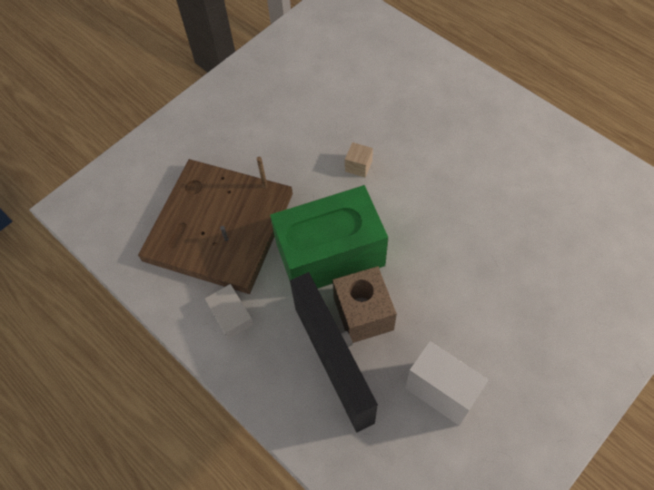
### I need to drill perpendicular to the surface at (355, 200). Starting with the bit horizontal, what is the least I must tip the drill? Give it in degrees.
90

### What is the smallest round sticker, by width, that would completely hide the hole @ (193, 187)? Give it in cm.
2

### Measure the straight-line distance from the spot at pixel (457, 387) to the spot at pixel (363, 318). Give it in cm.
13

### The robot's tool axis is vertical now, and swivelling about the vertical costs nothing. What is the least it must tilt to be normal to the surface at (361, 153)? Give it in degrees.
0

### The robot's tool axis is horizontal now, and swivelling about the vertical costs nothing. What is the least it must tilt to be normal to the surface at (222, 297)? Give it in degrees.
90

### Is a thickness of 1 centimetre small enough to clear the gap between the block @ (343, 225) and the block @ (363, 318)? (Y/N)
Y

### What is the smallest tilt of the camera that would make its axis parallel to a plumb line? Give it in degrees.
28

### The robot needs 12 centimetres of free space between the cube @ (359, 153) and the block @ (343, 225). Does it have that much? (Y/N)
N

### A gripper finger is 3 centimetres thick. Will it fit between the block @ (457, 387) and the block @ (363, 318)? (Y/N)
Y

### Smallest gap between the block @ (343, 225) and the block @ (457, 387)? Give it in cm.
13

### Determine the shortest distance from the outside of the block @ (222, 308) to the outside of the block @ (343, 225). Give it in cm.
6

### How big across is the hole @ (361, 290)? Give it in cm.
3

